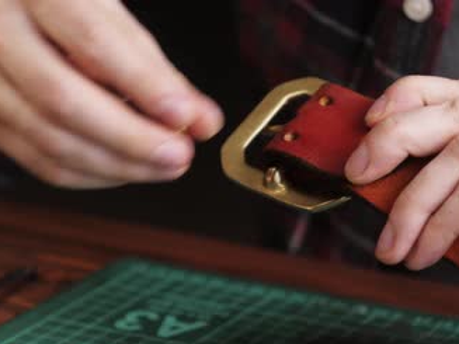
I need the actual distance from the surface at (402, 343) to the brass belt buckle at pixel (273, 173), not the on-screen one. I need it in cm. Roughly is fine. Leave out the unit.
12
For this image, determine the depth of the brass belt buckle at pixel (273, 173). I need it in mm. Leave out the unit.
750
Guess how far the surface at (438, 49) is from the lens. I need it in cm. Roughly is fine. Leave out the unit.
94
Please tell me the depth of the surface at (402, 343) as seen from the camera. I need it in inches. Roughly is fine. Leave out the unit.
32
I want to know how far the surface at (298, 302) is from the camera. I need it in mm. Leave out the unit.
869
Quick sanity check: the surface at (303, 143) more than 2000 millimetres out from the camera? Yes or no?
No.
